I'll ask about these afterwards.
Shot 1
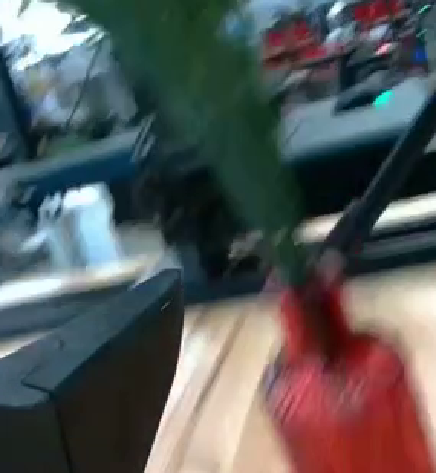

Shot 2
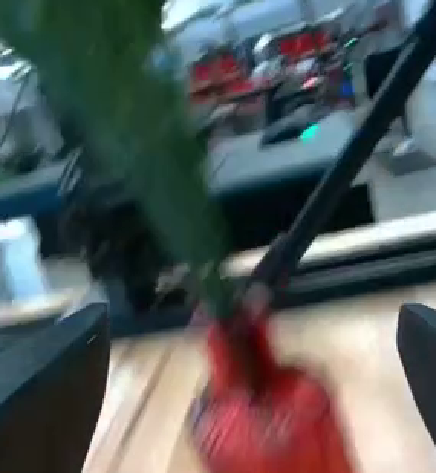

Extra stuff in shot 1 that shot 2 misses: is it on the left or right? left
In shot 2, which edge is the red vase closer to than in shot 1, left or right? left
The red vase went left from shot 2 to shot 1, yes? no
